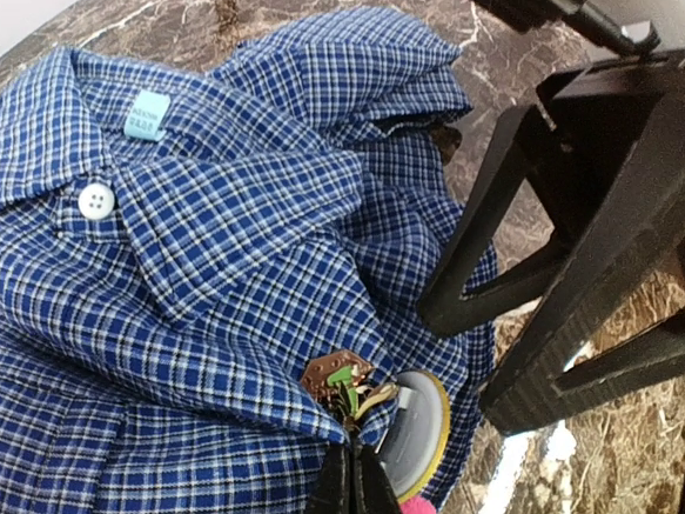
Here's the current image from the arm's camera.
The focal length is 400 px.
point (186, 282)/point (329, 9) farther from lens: point (329, 9)
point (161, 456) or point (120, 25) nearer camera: point (161, 456)
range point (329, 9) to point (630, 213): 37 cm
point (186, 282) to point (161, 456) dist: 5 cm
